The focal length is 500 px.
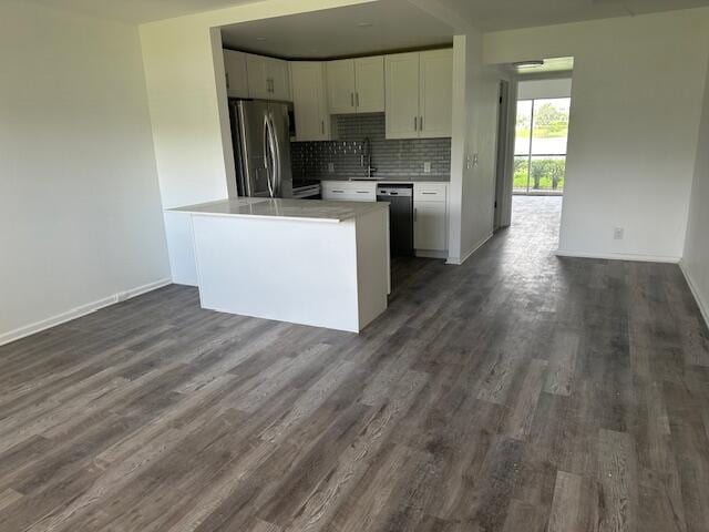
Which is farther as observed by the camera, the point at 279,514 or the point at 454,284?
the point at 454,284

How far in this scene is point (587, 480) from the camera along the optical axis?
205 centimetres

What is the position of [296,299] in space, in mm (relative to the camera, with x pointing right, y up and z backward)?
(-443, -257, -3787)

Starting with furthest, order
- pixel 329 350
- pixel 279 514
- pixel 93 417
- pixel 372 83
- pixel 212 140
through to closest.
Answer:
pixel 372 83
pixel 212 140
pixel 329 350
pixel 93 417
pixel 279 514

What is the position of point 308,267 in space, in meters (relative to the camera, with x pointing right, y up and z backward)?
(-0.34, -0.01, -3.67)

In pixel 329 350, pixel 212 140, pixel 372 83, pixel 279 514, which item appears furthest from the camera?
pixel 372 83

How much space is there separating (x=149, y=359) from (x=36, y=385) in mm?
645

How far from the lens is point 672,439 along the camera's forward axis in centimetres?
230

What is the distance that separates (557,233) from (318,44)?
13.4 ft

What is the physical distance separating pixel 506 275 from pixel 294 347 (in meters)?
2.52

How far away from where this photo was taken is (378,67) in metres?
5.62

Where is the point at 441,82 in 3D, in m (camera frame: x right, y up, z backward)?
(0.93, 1.96, -5.32)

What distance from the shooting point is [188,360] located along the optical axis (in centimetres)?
328

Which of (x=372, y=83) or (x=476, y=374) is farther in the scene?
(x=372, y=83)

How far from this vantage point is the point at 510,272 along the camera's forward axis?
5.07 m

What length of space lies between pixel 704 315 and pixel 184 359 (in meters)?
3.78

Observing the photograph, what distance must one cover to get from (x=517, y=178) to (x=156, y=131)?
8.44m

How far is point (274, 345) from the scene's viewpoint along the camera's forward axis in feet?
11.4

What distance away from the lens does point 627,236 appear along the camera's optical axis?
17.5 ft

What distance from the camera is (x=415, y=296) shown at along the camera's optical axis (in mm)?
4410

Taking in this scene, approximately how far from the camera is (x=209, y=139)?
4.50m

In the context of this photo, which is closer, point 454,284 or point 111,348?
point 111,348

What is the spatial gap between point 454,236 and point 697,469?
353 centimetres
